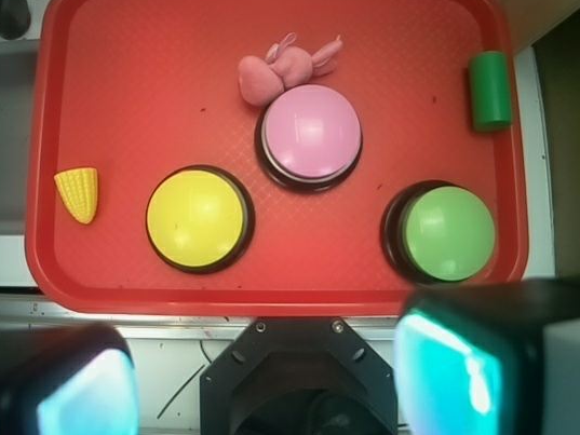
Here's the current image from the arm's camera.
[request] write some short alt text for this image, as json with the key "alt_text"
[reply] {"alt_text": "wrist camera view of a red tray with colorful round buttons and small toys on it"}
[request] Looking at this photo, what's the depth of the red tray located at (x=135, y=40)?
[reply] around 29.2 cm
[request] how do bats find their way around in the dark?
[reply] most bats make high-pitched sounds and listen for the echoes.
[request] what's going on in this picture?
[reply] a robot gripper is above a red tray that holds three round buttons, a green cylinder, a toy corn piece and a small pink soft toy.
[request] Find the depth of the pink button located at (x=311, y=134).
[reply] around 26.1 cm
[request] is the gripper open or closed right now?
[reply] open
